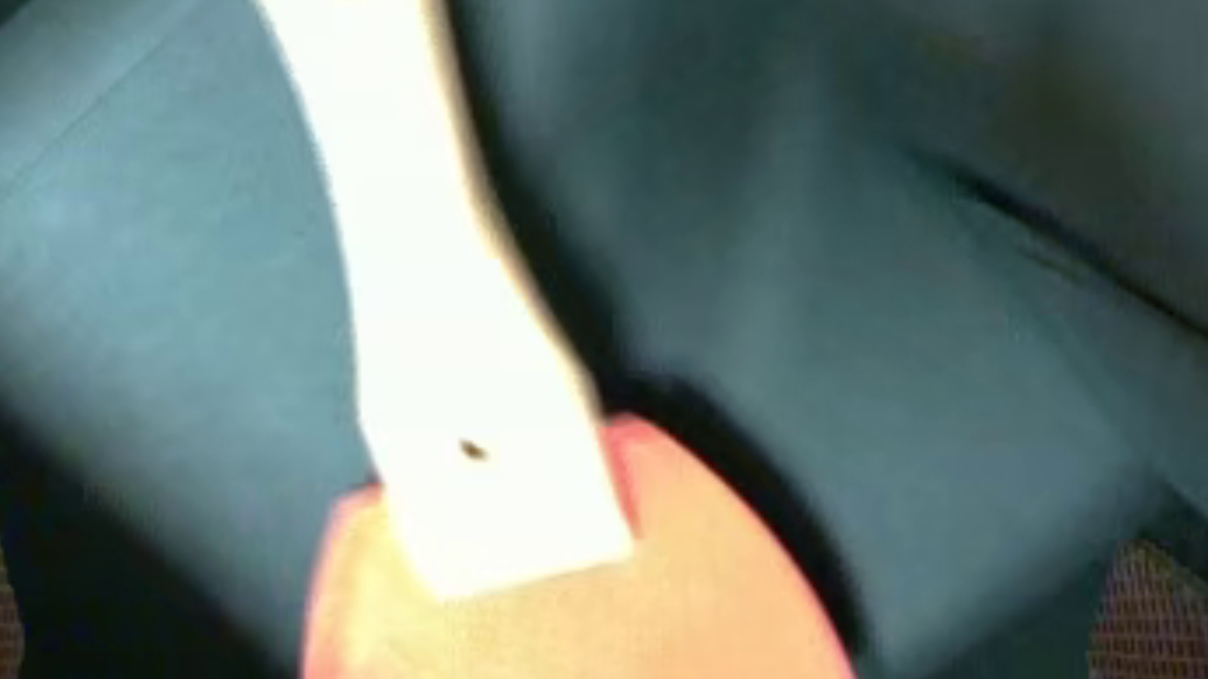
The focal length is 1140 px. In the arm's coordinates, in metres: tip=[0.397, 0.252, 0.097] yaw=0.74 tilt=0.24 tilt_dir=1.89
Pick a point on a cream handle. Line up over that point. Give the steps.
Cream handle: at (474, 393)
Going straight down, the gripper lands at: (493, 321)
Gap right in the image ≈ -0.004 m
Gap up in the image ≈ -0.013 m
Image right, in the arm's axes = (cos(yaw), sin(yaw)) = (cos(0.74), sin(0.74)) = (0.738, 0.674)
Image up, in the arm's axes = (-sin(yaw), cos(yaw)) = (-0.674, 0.738)
Move = gap right × image right + gap up × image up = -0.004 × (0.738, 0.674) + (-0.013) × (-0.674, 0.738) = (0.006, -0.012) m
Goal = tip + move = (0.397, 0.252) + (0.006, -0.012) = (0.403, 0.240) m
Distance to move = √(0.006² + (-0.012)²) = 0.013 m
Already lined up (within 0.02 m)? 0.013 < 0.02, so yes
